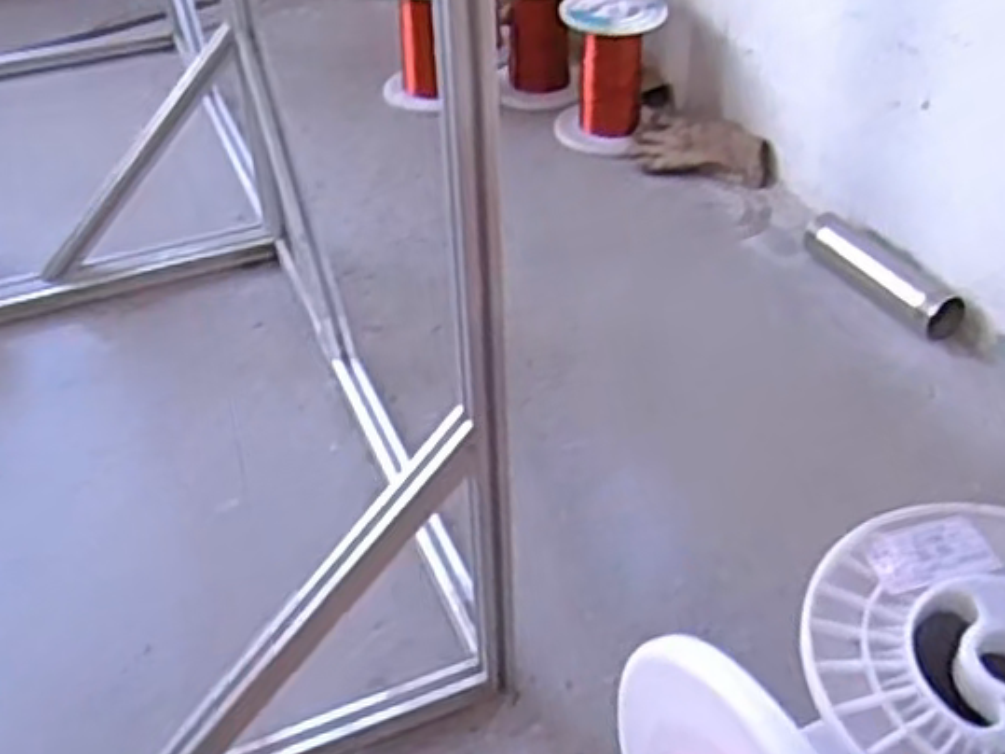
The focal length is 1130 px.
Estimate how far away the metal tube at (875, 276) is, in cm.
152.3
